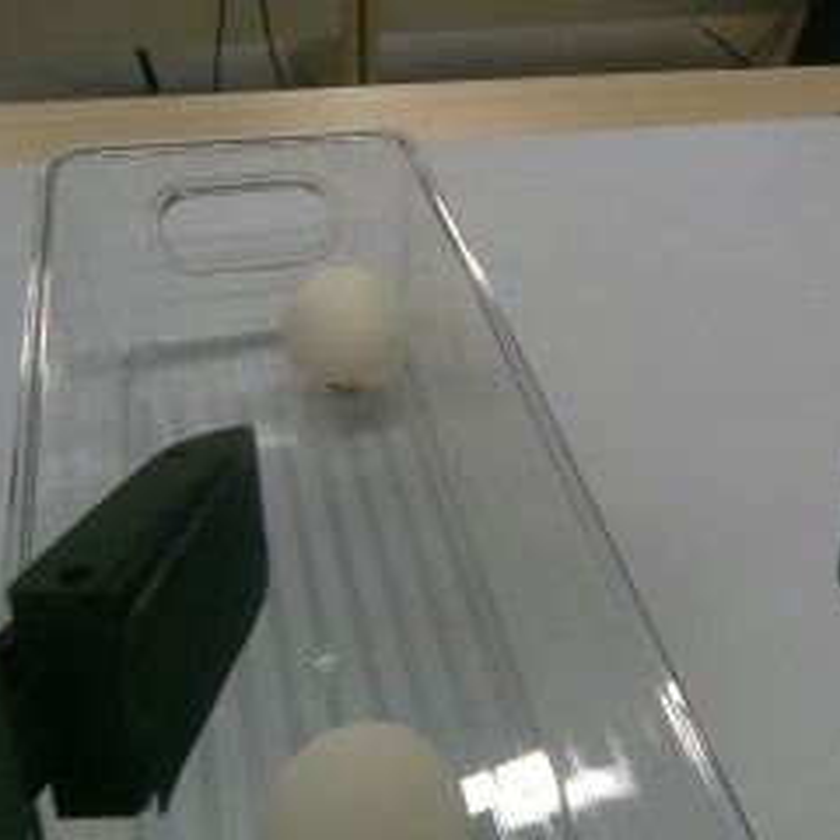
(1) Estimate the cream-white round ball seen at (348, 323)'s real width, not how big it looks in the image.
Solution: 38 millimetres
